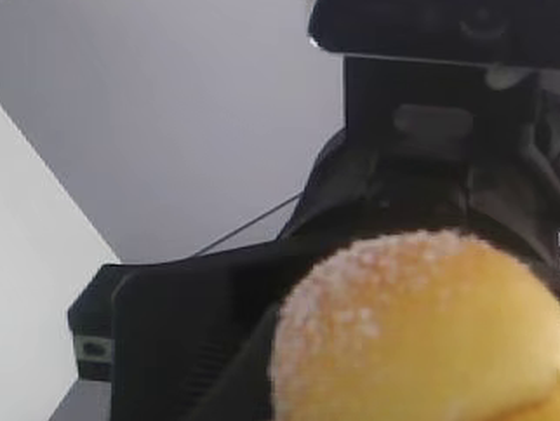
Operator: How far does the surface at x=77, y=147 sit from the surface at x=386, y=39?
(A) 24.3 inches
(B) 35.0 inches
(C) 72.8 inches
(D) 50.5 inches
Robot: B
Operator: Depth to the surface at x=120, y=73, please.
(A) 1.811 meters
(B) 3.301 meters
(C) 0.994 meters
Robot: C
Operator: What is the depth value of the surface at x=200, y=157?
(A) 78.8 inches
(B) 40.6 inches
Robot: B
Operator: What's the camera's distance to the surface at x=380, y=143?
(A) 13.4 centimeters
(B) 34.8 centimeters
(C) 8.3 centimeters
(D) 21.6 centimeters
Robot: D
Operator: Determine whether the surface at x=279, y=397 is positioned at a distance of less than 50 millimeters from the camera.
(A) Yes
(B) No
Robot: B
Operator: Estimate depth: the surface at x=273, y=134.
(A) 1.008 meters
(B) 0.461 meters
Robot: A
